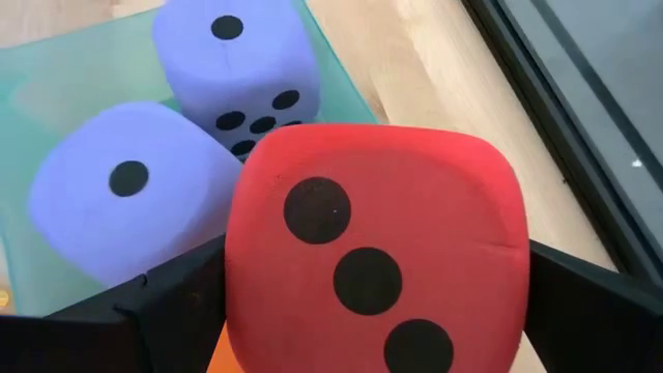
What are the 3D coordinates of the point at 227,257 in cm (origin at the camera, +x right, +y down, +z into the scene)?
(-2.9, 1.9, 9.1)

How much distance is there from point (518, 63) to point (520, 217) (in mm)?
238

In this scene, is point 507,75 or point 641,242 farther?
point 507,75

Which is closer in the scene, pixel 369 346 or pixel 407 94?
pixel 369 346

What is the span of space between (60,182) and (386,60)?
234 millimetres

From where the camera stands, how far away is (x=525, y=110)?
268 millimetres

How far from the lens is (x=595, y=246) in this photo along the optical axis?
0.768 feet

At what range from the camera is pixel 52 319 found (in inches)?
1.74

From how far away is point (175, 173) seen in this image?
148 millimetres

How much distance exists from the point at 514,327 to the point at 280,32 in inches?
6.55

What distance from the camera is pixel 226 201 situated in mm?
146

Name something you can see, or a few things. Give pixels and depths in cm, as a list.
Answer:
- red die (374,249): 8.2 cm

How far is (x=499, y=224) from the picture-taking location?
0.080 meters

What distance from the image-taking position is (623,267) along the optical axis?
0.228 meters

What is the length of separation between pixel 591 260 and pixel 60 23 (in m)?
0.441

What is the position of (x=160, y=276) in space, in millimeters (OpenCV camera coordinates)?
(-38, 19, 73)

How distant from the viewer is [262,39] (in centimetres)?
17.4

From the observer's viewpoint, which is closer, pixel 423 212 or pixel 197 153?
pixel 423 212
